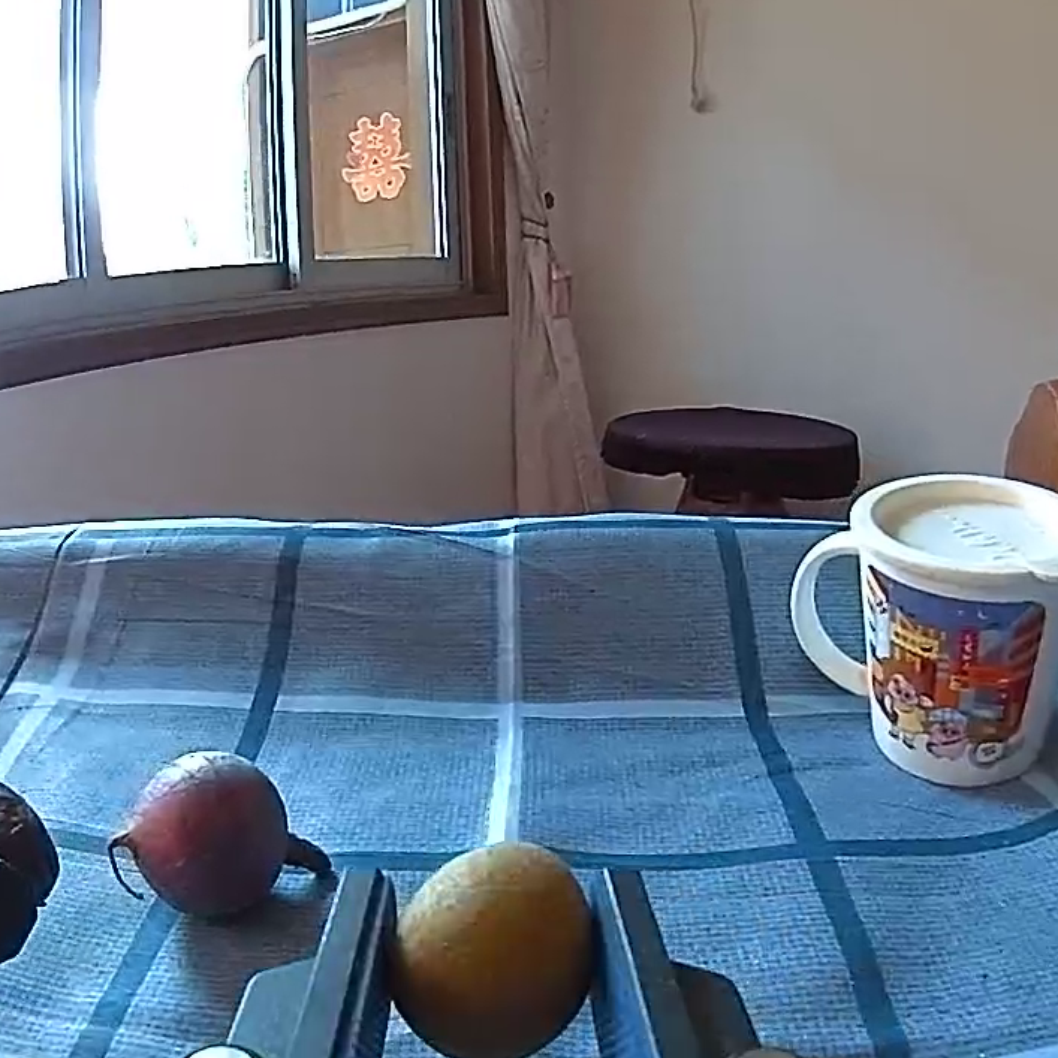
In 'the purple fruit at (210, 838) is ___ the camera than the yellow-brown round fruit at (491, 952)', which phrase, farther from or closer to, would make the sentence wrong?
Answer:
Closer to
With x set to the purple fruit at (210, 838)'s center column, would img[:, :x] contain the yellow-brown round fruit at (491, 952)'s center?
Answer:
No
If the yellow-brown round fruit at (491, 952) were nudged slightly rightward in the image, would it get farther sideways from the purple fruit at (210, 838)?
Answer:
Yes
